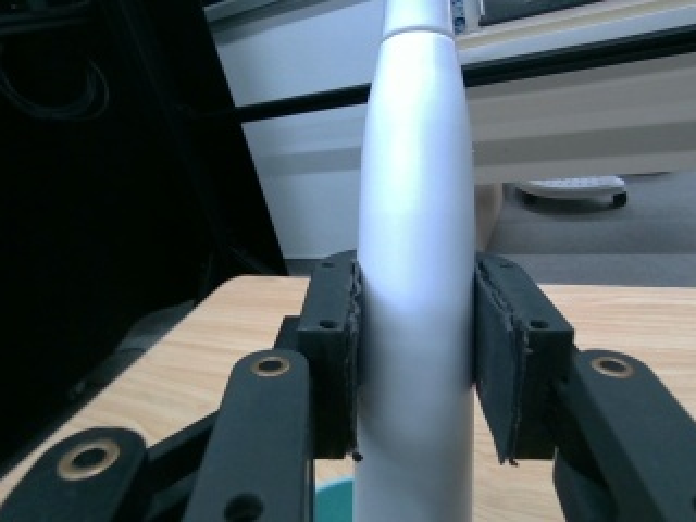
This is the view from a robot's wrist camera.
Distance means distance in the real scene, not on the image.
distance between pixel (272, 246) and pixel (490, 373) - 1.437 m
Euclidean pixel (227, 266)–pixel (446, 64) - 1.420 m
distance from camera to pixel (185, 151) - 1.275 m
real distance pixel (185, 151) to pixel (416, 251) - 1.295 m
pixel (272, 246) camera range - 1.498 m
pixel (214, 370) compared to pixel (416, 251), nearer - pixel (416, 251)
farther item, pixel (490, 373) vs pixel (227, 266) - pixel (227, 266)
